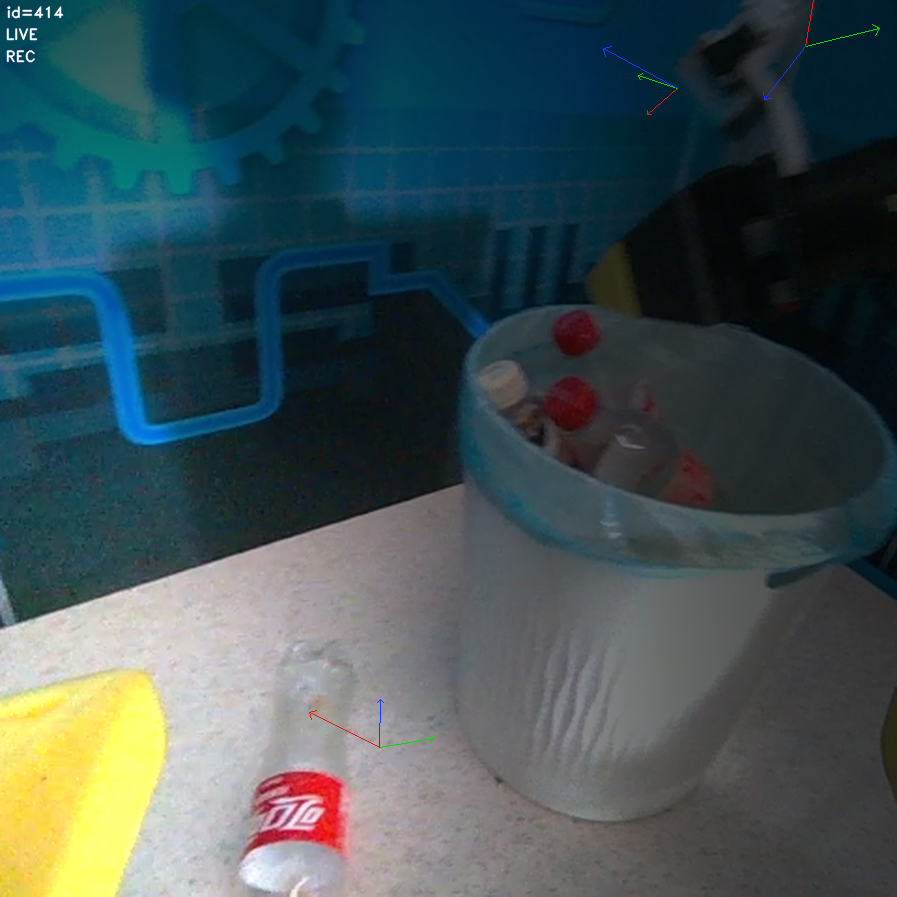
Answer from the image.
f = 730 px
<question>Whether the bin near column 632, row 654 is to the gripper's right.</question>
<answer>Yes.</answer>
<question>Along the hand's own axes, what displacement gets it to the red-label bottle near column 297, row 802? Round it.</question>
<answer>14 cm left; 32 cm down; 23 cm forward.</answer>
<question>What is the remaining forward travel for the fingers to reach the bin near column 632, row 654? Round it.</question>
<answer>24 cm.</answer>
